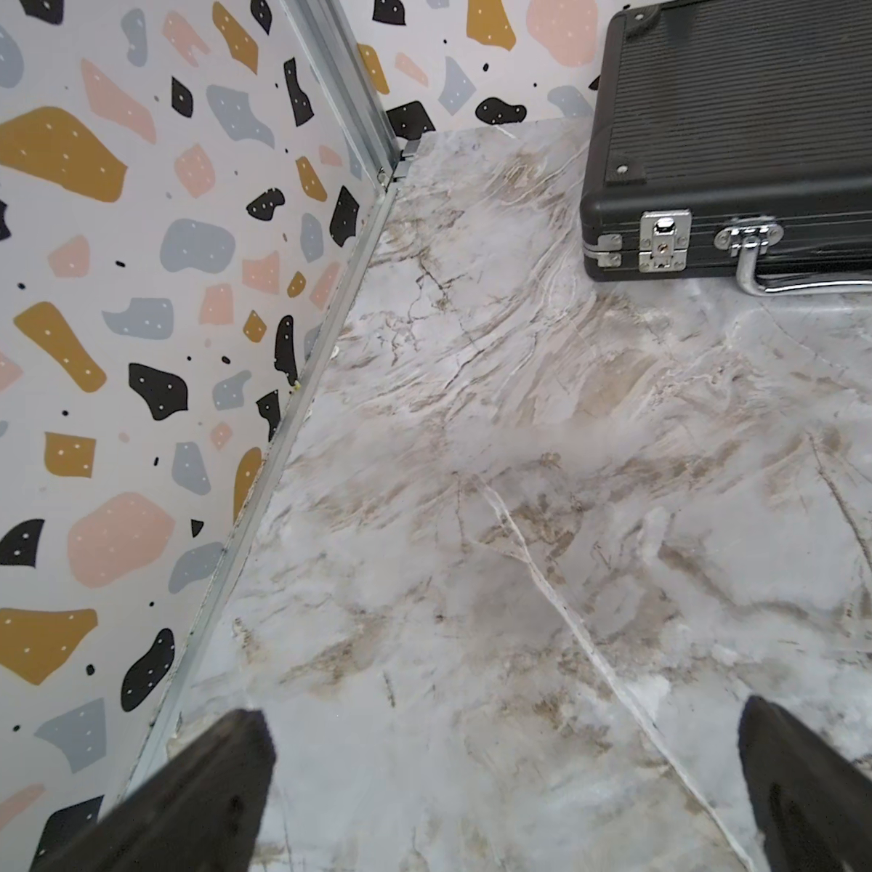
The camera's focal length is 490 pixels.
How far are the pincers' tips from the black briefcase at (826, 147)?

31.8 cm

